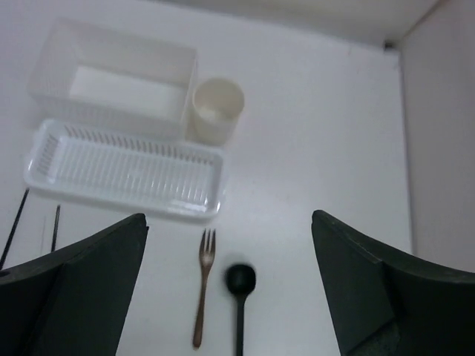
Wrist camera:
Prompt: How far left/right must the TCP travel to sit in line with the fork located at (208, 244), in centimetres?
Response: left by 4.0 centimetres

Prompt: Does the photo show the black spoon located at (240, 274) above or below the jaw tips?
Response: below

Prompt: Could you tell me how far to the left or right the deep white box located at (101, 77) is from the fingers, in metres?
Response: left by 0.220 metres

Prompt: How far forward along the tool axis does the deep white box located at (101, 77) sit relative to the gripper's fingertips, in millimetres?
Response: 358 millimetres

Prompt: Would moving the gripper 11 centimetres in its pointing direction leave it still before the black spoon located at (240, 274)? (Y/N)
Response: N

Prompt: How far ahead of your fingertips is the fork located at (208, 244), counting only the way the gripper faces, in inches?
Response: 5.1 inches

